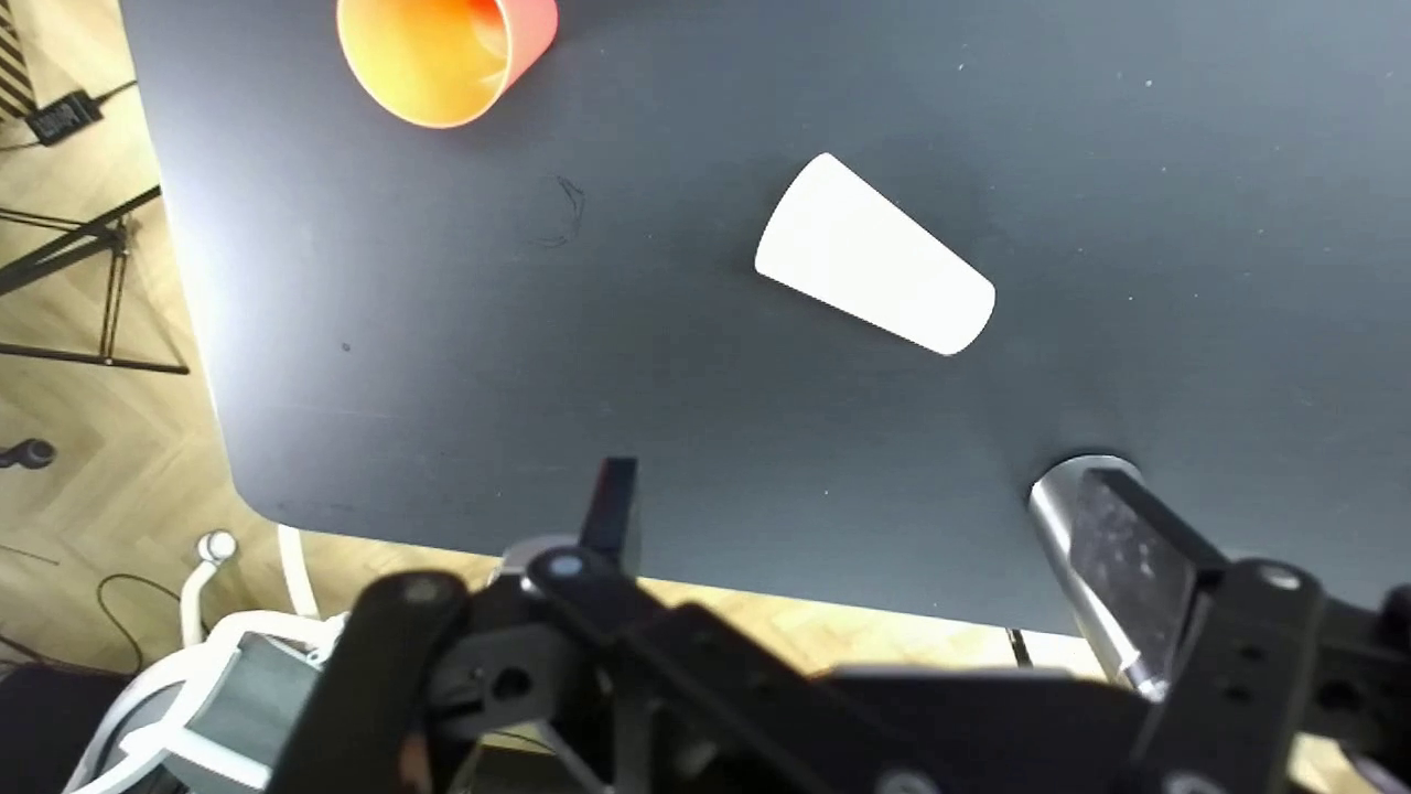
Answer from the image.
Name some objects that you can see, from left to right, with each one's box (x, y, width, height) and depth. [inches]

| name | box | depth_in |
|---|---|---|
| black metal stand | [0, 186, 190, 189] | 53.8 |
| black power adapter | [25, 89, 78, 58] | 54.3 |
| white chair | [64, 525, 282, 269] | 45.7 |
| white cup | [755, 153, 240, 202] | 22.7 |

